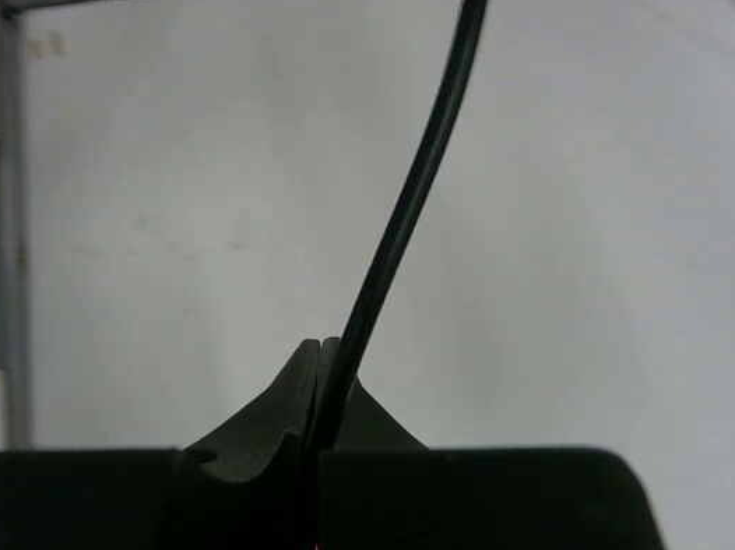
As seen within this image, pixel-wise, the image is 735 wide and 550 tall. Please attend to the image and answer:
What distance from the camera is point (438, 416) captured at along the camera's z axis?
0.40 meters

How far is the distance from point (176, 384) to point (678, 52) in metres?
0.55

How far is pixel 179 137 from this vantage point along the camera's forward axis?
468 millimetres

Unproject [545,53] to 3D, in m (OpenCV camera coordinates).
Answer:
(0.169, -0.210, 0.530)

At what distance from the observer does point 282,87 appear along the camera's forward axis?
0.49 m

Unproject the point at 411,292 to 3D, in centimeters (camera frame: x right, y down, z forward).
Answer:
(3.4, 1.4, 43.2)

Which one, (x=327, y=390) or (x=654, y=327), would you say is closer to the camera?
(x=327, y=390)

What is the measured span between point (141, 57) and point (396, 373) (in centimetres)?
36.5

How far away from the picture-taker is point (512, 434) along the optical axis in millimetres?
398

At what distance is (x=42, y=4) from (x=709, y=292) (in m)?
0.71

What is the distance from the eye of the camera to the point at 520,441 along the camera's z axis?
397 millimetres

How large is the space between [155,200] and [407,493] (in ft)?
1.49

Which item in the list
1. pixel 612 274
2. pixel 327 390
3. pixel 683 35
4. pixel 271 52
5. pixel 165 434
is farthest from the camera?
pixel 683 35

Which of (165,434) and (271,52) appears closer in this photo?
(165,434)

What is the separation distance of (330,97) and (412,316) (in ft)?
0.70

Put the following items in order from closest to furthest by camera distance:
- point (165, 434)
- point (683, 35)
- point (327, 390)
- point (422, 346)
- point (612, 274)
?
point (327, 390)
point (165, 434)
point (422, 346)
point (612, 274)
point (683, 35)

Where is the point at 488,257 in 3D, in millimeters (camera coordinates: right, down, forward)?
(96, -14, 448)

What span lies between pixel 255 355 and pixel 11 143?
0.933 feet

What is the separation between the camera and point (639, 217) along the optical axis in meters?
0.47

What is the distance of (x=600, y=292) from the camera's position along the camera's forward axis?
44.4 cm

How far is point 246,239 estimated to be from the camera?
0.44 meters

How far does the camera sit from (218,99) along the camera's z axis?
1.590 feet
